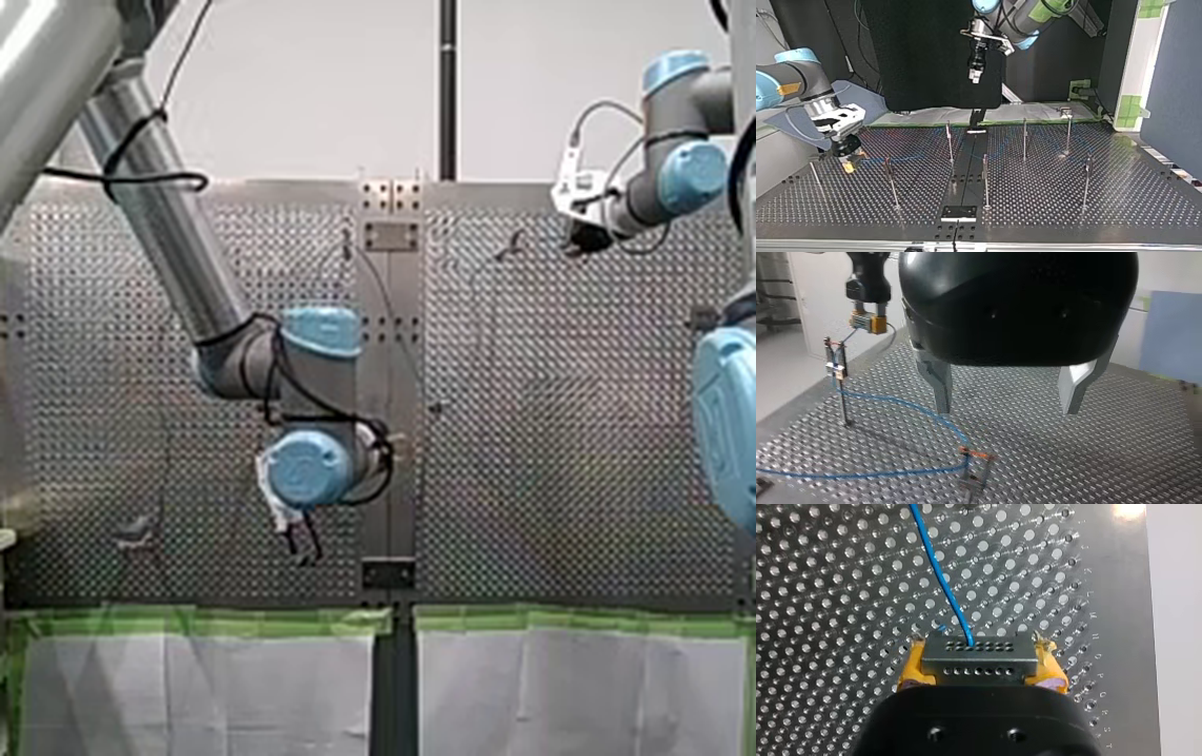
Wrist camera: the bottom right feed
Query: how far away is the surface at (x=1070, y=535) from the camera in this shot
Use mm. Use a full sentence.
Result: From where the picture was taken, the surface at (x=1070, y=535) is about 265 millimetres away.
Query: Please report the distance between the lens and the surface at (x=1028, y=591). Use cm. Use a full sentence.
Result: The estimated depth of the surface at (x=1028, y=591) from the camera is 28.3 centimetres.
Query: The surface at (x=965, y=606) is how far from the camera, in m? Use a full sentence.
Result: Along the camera's viewing axis, the surface at (x=965, y=606) is 0.296 metres out.
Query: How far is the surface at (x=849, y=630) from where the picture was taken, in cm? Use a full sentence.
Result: In this image, the depth of the surface at (x=849, y=630) is roughly 31.7 centimetres.
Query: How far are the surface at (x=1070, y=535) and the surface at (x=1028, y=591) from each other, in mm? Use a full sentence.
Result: The surface at (x=1070, y=535) and the surface at (x=1028, y=591) are 58 millimetres apart.
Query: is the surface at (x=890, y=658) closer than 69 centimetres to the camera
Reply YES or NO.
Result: YES
